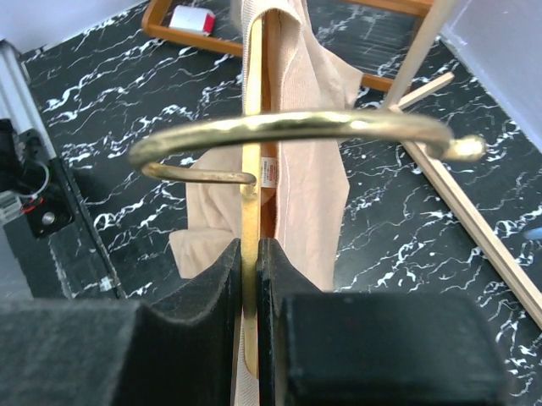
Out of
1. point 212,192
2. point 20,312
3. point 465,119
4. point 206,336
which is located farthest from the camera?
point 465,119

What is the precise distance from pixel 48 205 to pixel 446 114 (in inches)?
27.38

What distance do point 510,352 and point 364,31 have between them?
70.0cm

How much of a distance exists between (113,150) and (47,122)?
0.476 feet

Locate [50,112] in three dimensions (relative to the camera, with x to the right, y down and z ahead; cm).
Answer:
(-40.7, -17.2, 60.6)

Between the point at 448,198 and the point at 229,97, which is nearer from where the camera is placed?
the point at 448,198

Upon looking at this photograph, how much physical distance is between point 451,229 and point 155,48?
24.33 inches

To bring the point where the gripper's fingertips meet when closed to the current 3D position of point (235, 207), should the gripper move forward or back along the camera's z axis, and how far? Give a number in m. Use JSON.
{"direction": "forward", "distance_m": 0.339}

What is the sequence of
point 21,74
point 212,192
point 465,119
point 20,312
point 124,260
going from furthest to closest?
point 21,74
point 465,119
point 124,260
point 212,192
point 20,312

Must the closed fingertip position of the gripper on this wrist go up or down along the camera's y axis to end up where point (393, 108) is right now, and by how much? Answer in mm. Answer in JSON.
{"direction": "up", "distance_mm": 172}

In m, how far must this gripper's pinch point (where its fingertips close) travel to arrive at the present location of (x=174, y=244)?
0.39

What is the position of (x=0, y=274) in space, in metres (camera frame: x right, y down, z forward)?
(-0.439, 0.111, 0.534)

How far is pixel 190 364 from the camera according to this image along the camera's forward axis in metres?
0.05

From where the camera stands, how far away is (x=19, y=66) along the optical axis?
2.092 ft

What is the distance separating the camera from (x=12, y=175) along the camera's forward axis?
1.573ft

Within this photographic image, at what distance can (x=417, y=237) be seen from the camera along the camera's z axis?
0.52m

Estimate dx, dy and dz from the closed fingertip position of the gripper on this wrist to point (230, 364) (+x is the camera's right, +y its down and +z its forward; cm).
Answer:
(-0.4, 3.0, -5.1)

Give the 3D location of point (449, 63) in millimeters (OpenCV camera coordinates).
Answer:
(322, -258, 598)

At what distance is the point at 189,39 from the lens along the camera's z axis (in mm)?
609

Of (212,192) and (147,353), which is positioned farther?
(212,192)

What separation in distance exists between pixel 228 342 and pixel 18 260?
60.3cm

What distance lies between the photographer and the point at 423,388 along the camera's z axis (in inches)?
1.10

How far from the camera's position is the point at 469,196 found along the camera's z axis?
53.4 cm

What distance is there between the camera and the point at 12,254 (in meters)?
0.54

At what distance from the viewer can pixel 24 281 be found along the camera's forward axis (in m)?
0.53

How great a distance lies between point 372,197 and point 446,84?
255 millimetres

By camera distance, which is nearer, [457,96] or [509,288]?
[509,288]
